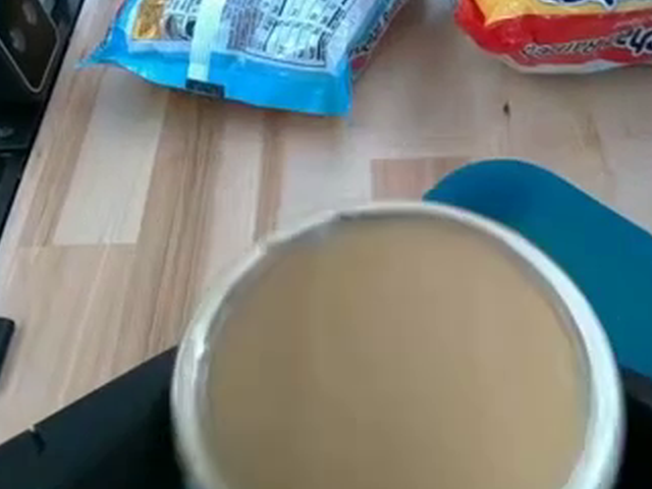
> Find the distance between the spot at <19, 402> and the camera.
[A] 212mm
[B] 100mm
A
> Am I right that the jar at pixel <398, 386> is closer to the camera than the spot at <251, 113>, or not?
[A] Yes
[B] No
A
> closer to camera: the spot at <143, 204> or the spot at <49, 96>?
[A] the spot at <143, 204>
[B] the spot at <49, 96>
A
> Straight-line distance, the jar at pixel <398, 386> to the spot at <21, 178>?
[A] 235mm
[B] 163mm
A
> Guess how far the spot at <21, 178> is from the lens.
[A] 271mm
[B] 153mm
A
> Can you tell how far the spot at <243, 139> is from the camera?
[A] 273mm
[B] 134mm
A
